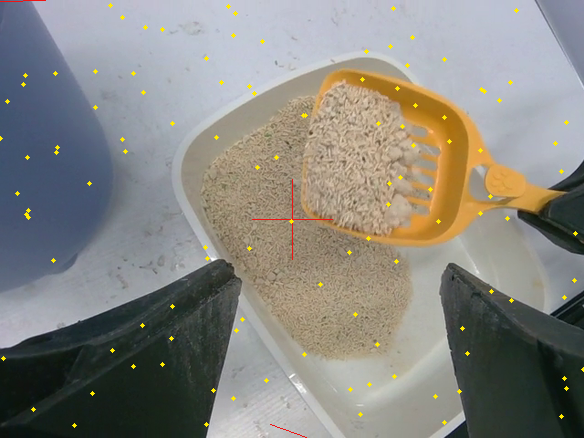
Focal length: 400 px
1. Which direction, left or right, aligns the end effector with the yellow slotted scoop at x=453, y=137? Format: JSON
{"answer": "right"}
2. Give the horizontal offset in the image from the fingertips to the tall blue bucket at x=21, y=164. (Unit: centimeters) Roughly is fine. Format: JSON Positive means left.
{"left_cm": 16}
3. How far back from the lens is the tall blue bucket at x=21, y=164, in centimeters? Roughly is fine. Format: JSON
{"answer_cm": 20}
